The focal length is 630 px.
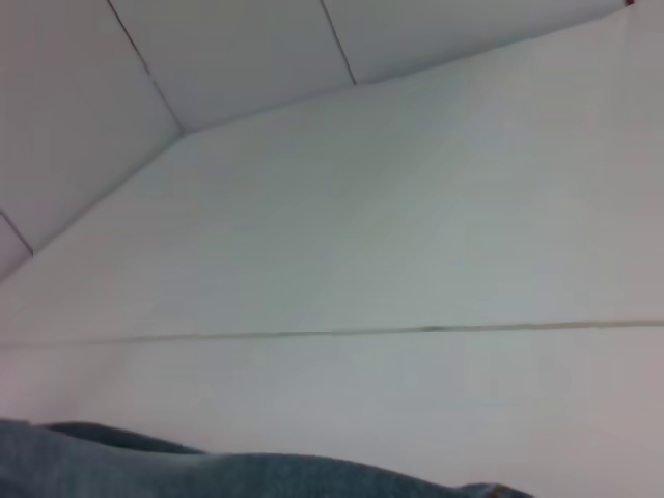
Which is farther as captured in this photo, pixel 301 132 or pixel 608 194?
pixel 301 132

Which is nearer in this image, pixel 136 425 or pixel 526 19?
pixel 136 425

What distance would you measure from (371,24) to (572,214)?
567 millimetres

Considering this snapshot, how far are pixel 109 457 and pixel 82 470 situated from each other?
0.074 feet

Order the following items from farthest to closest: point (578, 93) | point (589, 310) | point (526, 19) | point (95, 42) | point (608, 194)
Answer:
point (95, 42) > point (526, 19) > point (578, 93) > point (608, 194) > point (589, 310)

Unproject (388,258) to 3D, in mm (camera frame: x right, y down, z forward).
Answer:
(41, 7, 515)

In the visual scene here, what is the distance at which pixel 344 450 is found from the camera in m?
0.352

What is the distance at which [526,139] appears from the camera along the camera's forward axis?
23.81 inches

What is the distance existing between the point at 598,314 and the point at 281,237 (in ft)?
1.153

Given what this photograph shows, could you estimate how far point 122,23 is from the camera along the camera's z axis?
1097 mm

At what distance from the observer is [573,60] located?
734 millimetres

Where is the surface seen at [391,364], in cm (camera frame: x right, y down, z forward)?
(3.4, 7.3, 39.9)

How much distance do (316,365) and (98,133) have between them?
780mm

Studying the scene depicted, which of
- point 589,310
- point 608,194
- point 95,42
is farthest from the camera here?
point 95,42

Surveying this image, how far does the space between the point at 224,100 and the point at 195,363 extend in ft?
2.366

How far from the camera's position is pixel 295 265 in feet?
1.886

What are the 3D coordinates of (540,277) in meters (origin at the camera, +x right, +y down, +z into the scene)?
(0.132, 0.018, 0.415)

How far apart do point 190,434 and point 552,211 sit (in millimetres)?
307

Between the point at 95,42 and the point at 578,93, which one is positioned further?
the point at 95,42

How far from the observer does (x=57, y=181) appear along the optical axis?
0.981 metres

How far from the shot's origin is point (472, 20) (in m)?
0.867

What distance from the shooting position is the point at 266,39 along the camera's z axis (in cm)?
101.0

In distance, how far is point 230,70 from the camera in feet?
3.518
